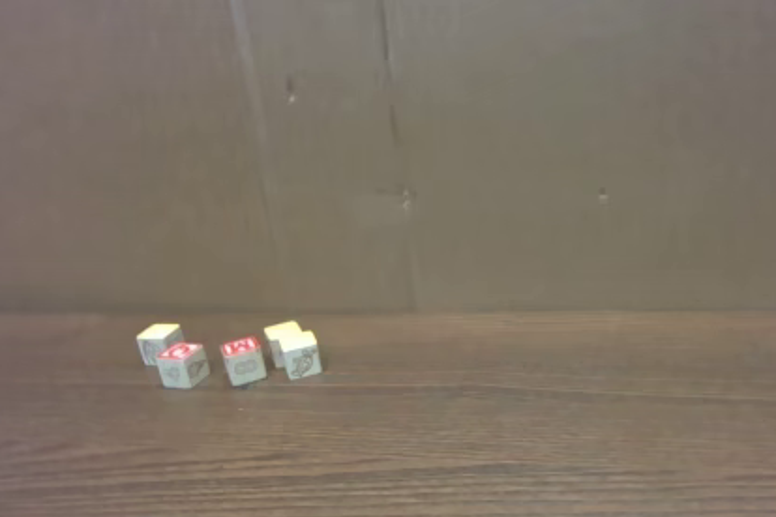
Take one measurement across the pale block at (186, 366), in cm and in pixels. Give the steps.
Real span ≈ 4.2 cm
Edges: (158, 366), (208, 366)
Span in the image = 208 − 158 = 50 px
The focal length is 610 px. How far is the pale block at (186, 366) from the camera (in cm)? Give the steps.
Distance from the camera = focal length × real span ÷ span in the image = 610 × 4.2 ÷ 50 = 51.2 cm
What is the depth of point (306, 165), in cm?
60.9
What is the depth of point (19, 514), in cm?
40.0
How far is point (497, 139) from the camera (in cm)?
56.5
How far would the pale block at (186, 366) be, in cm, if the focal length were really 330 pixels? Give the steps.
Distance from the camera = focal length × real span ÷ span in the image = 330 × 4.2 ÷ 50 = 27.7 cm
